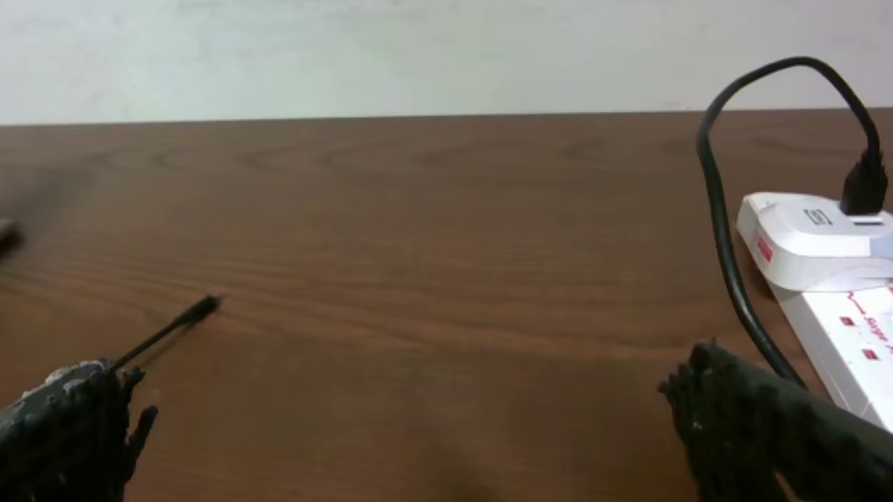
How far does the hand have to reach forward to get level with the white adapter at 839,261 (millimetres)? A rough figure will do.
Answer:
approx. 181 mm
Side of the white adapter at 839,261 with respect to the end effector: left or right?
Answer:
right
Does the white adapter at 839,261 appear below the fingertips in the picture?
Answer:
no
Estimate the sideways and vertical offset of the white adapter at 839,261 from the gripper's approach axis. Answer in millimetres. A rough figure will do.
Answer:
237 mm right / 76 mm down
